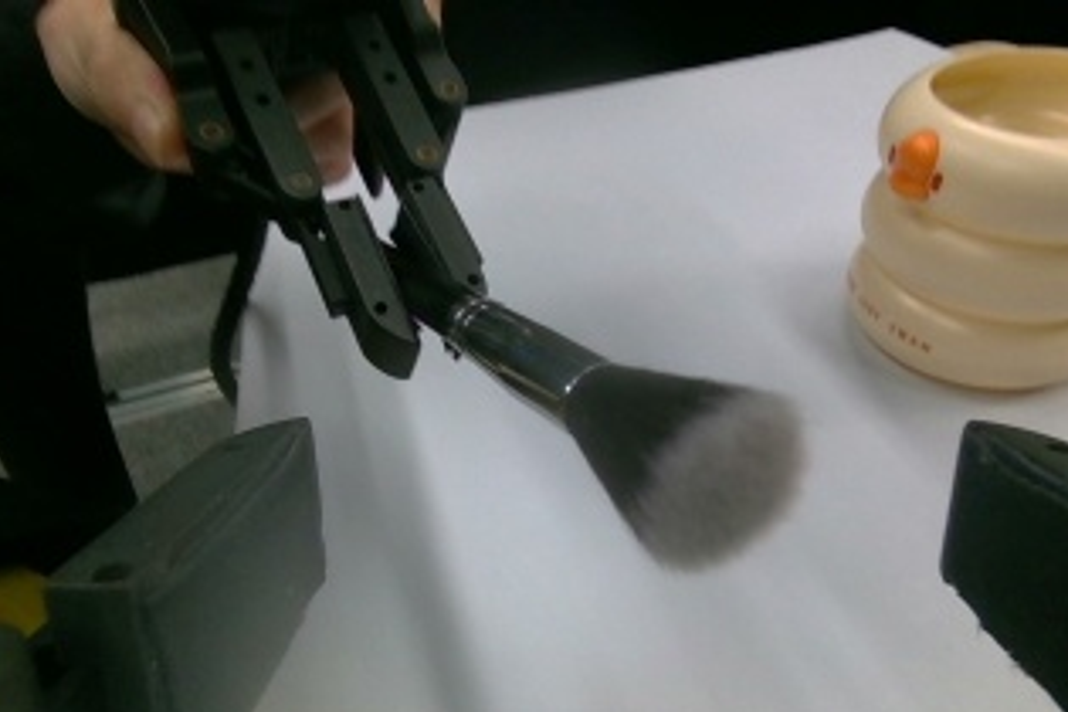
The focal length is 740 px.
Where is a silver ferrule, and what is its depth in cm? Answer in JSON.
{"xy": [537, 364], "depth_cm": 12.3}
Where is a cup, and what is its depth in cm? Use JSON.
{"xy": [1015, 211], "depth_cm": 23.0}
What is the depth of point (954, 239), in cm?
25.1
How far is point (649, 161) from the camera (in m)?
0.45
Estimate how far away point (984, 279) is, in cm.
25.0
